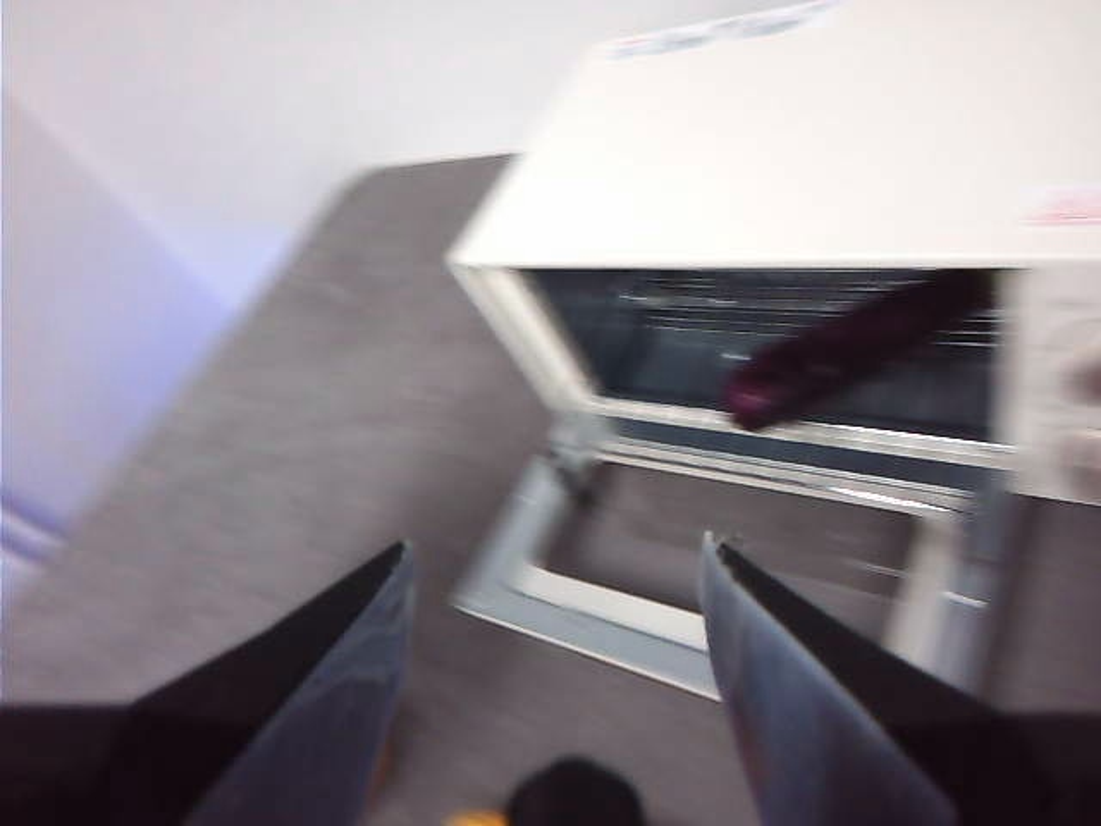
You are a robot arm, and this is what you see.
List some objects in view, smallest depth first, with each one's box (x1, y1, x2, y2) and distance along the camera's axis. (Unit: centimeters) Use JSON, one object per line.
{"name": "white toaster oven", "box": [449, 0, 1101, 695], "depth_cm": 39.2}
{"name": "purple eggplant", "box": [726, 270, 993, 430], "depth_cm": 40.1}

